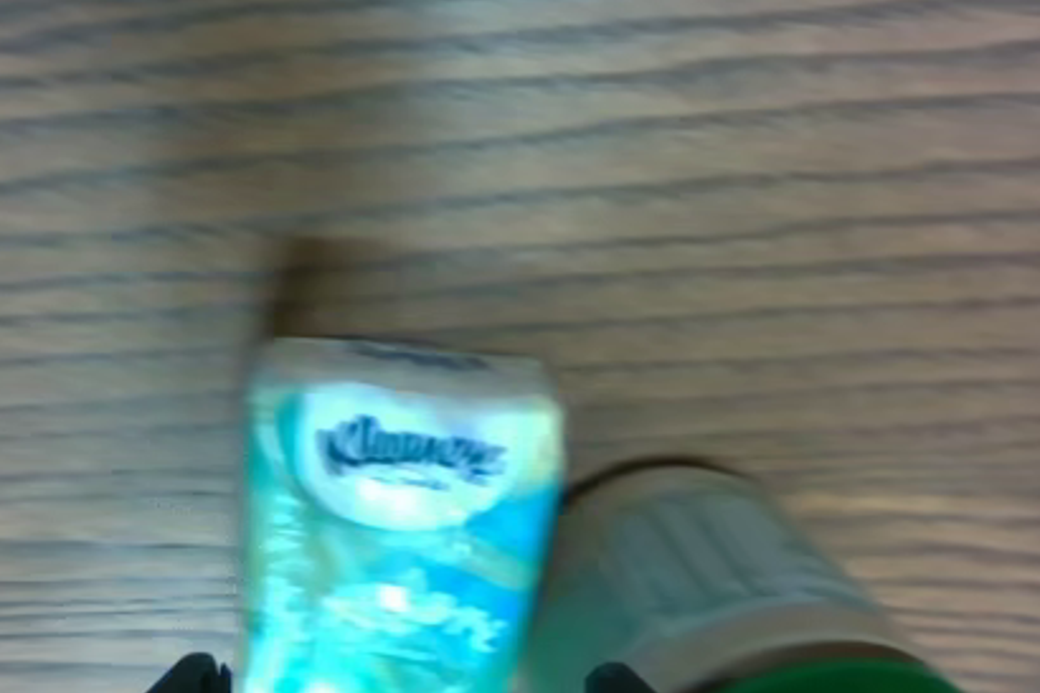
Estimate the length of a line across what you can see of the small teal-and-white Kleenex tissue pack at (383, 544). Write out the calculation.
Real size ≈ 4.9 cm
Endpoints: (247, 540), (543, 549)
Apparent size = sqrt((543 - 247)^2 + (549 - 540)^2) = 296 px
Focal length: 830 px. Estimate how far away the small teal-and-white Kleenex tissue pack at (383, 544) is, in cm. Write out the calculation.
Depth = focal length * real size / apparent size = 830 * 4.9 / 296 = 13.7 cm
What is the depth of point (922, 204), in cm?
15.6
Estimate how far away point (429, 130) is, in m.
0.14
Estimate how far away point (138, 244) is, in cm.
14.2
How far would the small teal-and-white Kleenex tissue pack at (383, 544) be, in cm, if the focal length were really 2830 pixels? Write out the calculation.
Depth = focal length * real size / apparent size = 2830 * 4.9 / 296 = 46.8 cm
